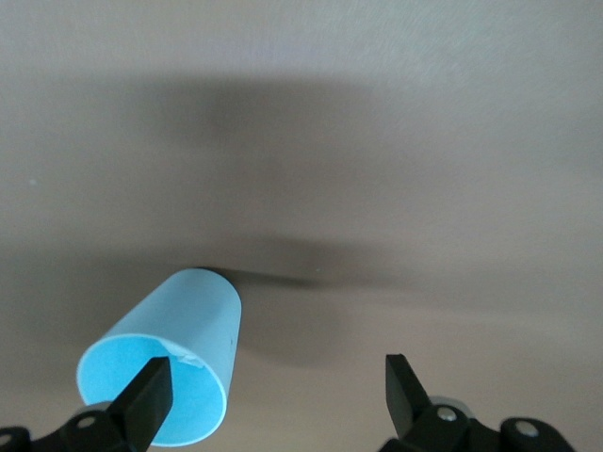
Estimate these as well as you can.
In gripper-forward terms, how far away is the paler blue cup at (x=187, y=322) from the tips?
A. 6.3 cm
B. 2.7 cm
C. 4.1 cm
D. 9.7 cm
B
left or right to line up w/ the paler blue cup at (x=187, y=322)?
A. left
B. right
A
